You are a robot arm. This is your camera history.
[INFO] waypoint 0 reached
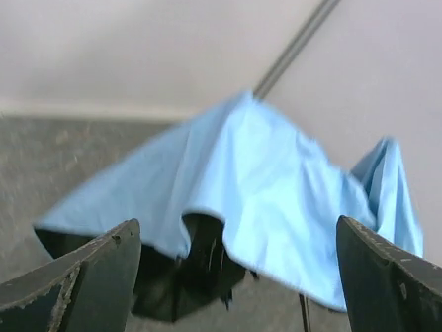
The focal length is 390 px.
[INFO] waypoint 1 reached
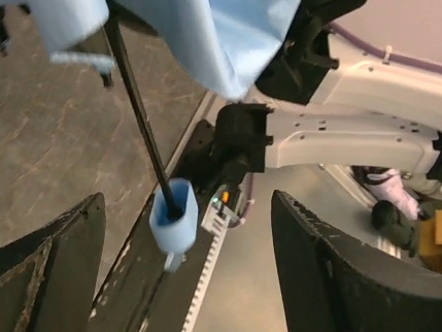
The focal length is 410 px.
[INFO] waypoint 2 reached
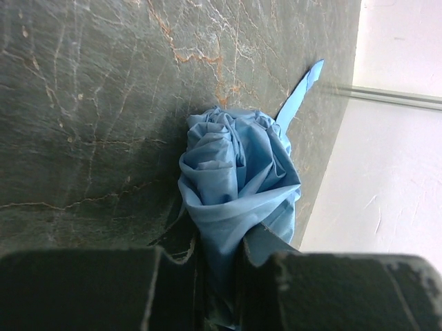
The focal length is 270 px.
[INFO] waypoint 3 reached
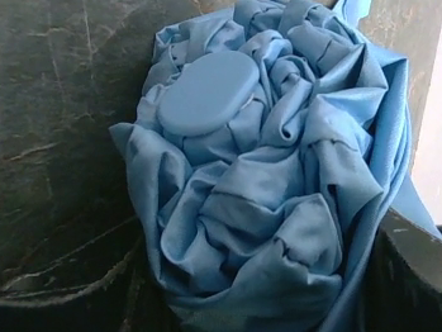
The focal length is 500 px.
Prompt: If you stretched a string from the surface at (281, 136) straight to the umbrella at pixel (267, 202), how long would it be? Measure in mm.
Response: 13 mm

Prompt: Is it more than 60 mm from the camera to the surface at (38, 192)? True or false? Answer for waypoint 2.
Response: true

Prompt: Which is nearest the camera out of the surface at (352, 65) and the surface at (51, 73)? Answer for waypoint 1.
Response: The surface at (352, 65) is closer to the camera.

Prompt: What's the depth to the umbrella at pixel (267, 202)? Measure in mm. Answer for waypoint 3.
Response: Somewhere near 89 mm.

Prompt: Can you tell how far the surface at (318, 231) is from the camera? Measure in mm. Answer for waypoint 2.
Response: Approximately 731 mm.

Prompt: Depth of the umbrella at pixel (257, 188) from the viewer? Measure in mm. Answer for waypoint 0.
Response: It's roughly 283 mm from the lens.

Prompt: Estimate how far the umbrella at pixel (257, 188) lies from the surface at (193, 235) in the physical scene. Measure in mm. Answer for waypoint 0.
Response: About 78 mm apart.

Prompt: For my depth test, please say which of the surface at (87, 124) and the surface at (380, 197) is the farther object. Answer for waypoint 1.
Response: The surface at (380, 197) is more distant.

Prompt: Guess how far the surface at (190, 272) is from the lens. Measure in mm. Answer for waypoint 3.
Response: 89 mm.

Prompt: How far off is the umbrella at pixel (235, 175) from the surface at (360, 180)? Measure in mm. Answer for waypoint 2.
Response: 729 mm or so.

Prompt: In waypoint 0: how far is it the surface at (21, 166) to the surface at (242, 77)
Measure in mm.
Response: approx 566 mm

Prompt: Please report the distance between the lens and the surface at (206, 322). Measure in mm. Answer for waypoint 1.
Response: The camera is 522 mm from the surface at (206, 322).

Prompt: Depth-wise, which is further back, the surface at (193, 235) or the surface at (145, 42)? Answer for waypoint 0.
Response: That's the surface at (145, 42).

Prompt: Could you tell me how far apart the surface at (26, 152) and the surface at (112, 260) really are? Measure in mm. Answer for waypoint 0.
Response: 655 mm

